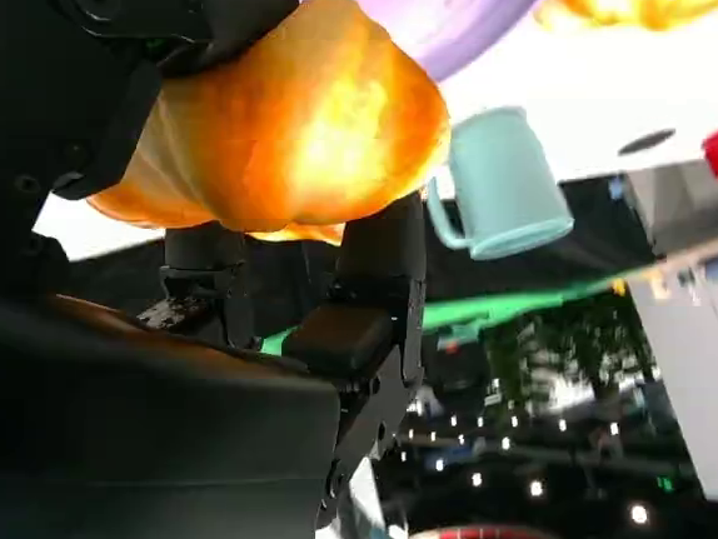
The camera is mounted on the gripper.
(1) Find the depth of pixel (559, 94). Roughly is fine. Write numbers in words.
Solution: Thirty-six centimetres.
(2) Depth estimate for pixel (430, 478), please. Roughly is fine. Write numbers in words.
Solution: Four hundred fourteen centimetres.
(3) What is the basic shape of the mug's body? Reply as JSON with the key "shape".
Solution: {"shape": "cylinder"}
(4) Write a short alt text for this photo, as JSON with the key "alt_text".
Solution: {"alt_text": "A black gripper next to a shiny orange object, with a light teal mug on a white surface and a blurry room with small lights behind."}
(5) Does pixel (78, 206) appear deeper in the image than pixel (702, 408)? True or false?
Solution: False.
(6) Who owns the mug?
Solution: Can't tell from the photo.
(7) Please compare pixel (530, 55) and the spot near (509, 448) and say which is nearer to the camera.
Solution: Pixel (530, 55).
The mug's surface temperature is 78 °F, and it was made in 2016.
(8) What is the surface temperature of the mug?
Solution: 78 °F
